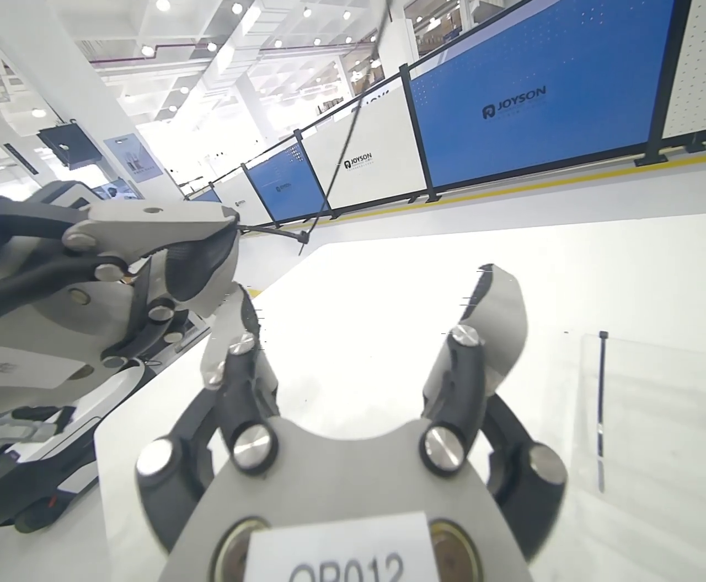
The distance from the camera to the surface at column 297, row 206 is 3406 millimetres.
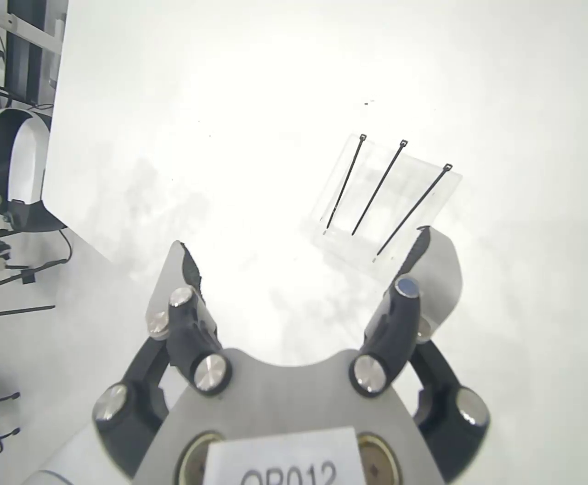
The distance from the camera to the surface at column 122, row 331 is 1605 millimetres.
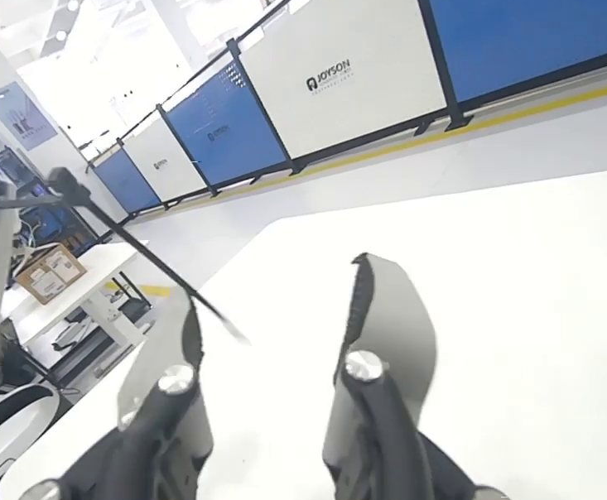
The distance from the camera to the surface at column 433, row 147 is 2285 millimetres.
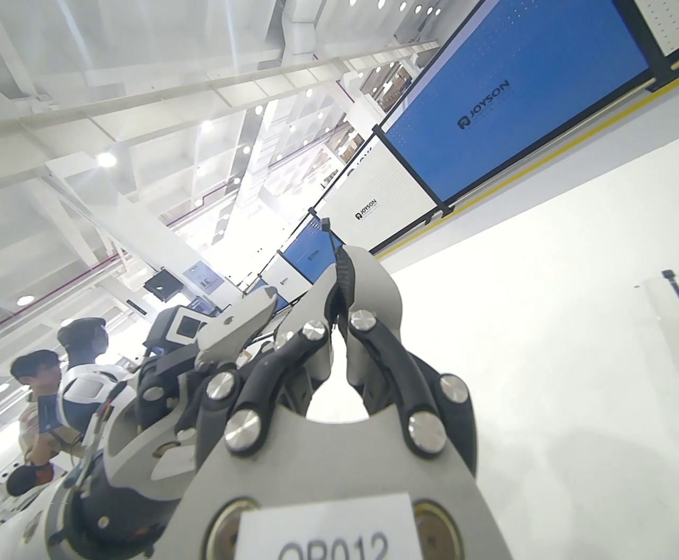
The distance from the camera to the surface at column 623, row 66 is 1429 millimetres.
